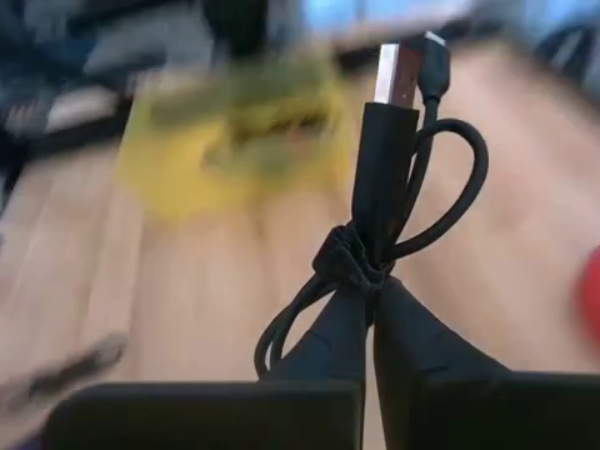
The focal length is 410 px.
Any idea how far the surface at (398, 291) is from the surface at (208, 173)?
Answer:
14.0 inches
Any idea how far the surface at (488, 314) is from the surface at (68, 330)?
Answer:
14.6 inches
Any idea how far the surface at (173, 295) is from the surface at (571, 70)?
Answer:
20.5 inches
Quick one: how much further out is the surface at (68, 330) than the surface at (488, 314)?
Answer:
3.1 inches
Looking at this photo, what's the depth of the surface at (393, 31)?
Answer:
24.9 inches
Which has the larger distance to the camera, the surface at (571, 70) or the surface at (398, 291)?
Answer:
the surface at (571, 70)
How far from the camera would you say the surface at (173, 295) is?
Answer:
15.2 inches
